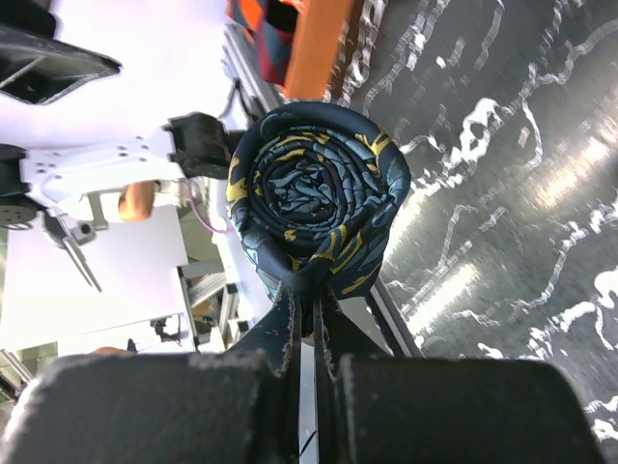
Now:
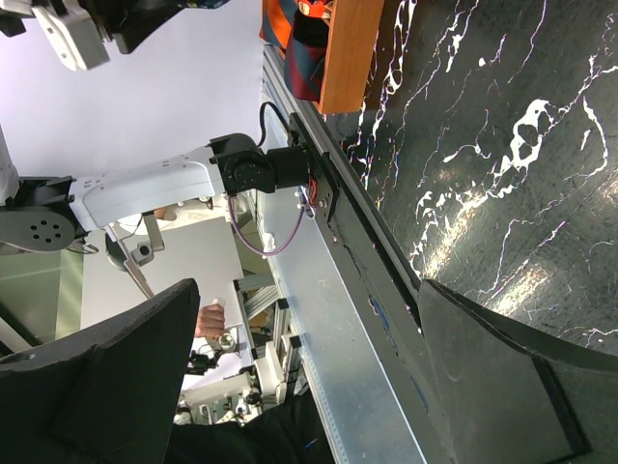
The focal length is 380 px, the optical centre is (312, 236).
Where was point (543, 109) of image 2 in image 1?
[492, 110]
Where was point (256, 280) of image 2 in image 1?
[201, 267]
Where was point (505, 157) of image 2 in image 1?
[455, 148]
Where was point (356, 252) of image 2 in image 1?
hidden
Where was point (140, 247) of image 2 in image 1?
[81, 225]
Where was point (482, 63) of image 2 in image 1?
[439, 61]
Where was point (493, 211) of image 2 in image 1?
[443, 197]
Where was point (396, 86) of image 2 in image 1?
[360, 77]
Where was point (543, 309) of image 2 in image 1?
[479, 285]
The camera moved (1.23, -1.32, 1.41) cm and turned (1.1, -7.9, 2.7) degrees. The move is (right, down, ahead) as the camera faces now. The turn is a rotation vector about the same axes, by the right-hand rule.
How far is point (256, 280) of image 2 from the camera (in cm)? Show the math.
Same point in image 1: (201, 267)
Lens distortion: small
Without the rotation = (201, 267) rotated by (-1.1, 7.9, -2.7) degrees = (258, 277)
Disparity in y = 277 - 280 = -3 px, too small to triangulate
Depth ~ 258.3 cm
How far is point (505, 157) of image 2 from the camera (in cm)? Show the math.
Same point in image 1: (455, 148)
Lens distortion: small
Without the rotation = (455, 148) rotated by (-1.1, 7.9, -2.7) degrees = (513, 142)
Disparity in y = 142 - 157 = -15 px
Pixels from centre = 142 - 236 = -94 px
Depth = (focal length * move down - pixels from centre * move ahead) / disparity = (380 * (-1.32) - (-94) * 1.41) / (-15) = (-501.6 - (-132.54)) / (-15) = -369.06 / (-15) = 24.6 cm
